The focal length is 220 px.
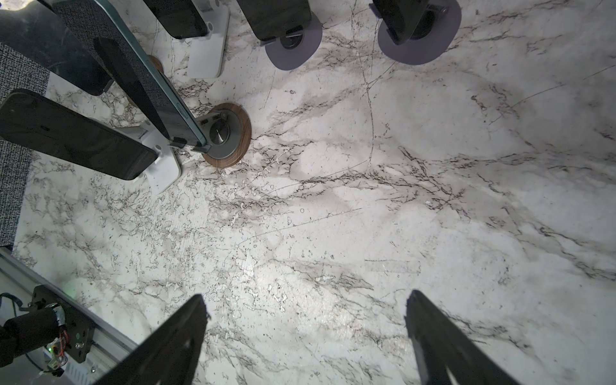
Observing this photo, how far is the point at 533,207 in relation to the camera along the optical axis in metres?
0.205

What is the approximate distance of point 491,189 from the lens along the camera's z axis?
0.711 ft

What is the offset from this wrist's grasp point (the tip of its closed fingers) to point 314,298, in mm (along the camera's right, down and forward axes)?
(19, 82, 173)

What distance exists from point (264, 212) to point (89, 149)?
249mm

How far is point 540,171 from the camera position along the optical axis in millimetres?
205

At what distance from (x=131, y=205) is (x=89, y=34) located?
288 millimetres

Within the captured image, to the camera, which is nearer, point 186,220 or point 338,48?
point 338,48

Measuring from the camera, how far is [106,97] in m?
0.441

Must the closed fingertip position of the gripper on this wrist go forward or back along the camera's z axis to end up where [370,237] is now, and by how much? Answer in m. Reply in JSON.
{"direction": "forward", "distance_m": 0.157}

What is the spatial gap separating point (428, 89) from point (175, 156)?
375 millimetres

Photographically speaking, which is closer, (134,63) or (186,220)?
(134,63)

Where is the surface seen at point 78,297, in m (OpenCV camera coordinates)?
(-0.437, 0.209, 0.424)

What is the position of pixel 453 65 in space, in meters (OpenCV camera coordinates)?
(0.170, -0.123, 0.236)

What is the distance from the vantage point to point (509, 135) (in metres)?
0.215

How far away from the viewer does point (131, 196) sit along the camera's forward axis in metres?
0.393

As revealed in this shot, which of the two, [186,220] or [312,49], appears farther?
[186,220]

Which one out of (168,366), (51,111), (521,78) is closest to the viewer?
(168,366)

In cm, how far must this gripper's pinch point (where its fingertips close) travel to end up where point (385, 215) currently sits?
18.4

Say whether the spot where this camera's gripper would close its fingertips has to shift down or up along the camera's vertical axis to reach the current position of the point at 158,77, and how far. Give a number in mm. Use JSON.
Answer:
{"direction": "up", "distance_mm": 144}

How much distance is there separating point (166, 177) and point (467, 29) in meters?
0.447

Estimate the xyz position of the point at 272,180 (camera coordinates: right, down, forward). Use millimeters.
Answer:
(-37, -6, 298)

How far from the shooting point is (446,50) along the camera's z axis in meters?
0.239

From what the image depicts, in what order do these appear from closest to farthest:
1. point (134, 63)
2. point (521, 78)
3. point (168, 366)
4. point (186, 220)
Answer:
point (168, 366)
point (134, 63)
point (521, 78)
point (186, 220)

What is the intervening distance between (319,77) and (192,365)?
293mm

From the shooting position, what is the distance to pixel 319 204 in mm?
273

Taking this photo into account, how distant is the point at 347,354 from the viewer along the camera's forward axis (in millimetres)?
250

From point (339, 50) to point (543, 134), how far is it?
23.0 cm
